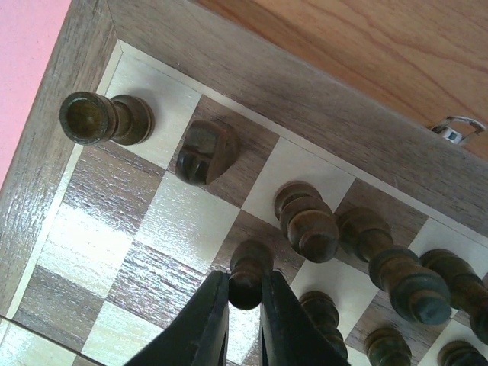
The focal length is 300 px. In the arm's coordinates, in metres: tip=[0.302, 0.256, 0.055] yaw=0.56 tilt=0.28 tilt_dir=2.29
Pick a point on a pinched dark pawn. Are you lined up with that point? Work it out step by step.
Pinched dark pawn: at (252, 261)
Spot straight below the gripper: (247, 288)
Error right in the image ≈ 0.001 m
Error up in the image ≈ 0.008 m
Image right, in the arm's axes = (cos(yaw), sin(yaw)) = (cos(0.56), sin(0.56)) = (0.847, 0.531)
Image up, in the arm's axes = (-sin(yaw), cos(yaw)) = (-0.531, 0.847)
Move = error right * image right + error up * image up = 0.001 * (0.847, 0.531) + 0.008 * (-0.531, 0.847) = (-0.003, 0.007) m
Target = tip + move = (0.302, 0.256) + (-0.003, 0.007) = (0.299, 0.263) m
Length of the move = sqrt((-0.003)^2 + 0.007^2) = 0.008 m
Lined up (within 0.02 m)? 0.008 < 0.02, so yes
